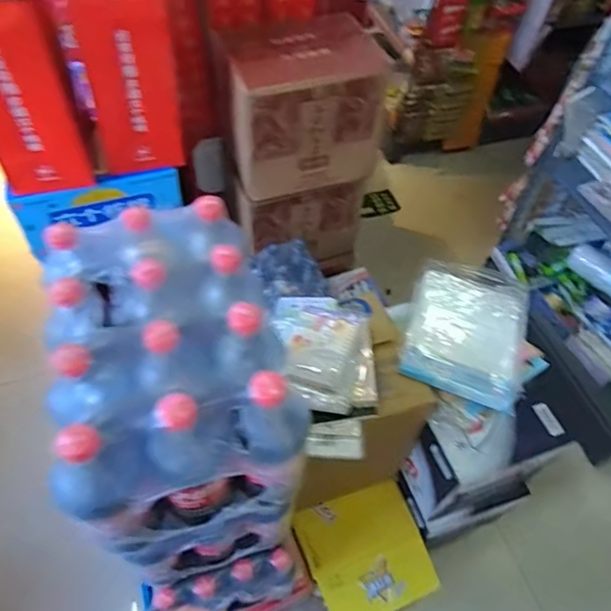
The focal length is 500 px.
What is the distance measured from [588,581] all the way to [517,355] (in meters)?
0.75

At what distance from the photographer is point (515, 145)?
2196mm

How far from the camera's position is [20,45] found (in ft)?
2.57

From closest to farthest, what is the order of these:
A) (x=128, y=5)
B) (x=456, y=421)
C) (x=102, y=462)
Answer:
(x=102, y=462), (x=128, y=5), (x=456, y=421)

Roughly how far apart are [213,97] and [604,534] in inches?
56.90

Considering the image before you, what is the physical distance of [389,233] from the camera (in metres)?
1.98

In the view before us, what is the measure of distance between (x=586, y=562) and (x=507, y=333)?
2.495ft

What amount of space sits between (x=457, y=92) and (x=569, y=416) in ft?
4.28

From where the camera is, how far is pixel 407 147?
2.23 m

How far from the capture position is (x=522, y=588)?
4.363 feet

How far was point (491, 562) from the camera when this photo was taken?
139.8 centimetres

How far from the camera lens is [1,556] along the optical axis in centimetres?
156.2

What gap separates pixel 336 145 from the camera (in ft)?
3.45

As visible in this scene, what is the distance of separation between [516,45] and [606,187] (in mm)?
852

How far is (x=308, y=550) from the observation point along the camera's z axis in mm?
1023

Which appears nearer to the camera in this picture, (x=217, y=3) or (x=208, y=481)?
(x=208, y=481)

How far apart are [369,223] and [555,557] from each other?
1.28 meters

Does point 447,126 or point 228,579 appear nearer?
point 228,579

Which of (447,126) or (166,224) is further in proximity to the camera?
(447,126)

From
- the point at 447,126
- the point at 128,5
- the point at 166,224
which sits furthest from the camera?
the point at 447,126

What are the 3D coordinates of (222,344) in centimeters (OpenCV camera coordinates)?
(-8.3, 3.9, 50.5)

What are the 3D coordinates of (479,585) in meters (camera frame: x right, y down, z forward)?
(0.480, 0.770, 1.392)

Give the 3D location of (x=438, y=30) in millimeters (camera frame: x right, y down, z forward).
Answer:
(472, -973, 1728)
